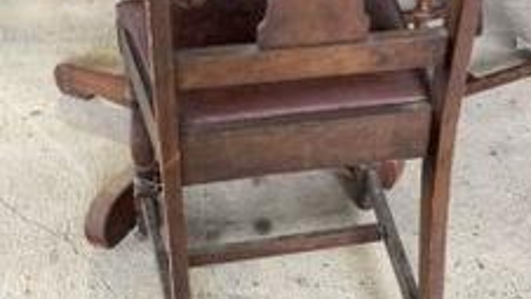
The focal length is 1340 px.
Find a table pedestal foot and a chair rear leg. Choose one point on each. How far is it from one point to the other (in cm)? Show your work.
Table pedestal foot: at (111, 213), depth ≈ 213.4 cm
Chair rear leg: at (167, 257), depth ≈ 182.4 cm
Gap across the image ≈ 12.8 cm
Depth gap = 213.4 - 182.4 = 31.0 cm
Total distance = sqrt(gap across the image^2 + depth gap^2) = sqrt(12.8^2 + 31.0^2) = 33.5 cm
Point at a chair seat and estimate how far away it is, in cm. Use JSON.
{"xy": [283, 95], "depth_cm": 168.6}
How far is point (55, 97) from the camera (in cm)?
259.3
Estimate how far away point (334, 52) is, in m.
1.606
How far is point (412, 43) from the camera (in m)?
1.628
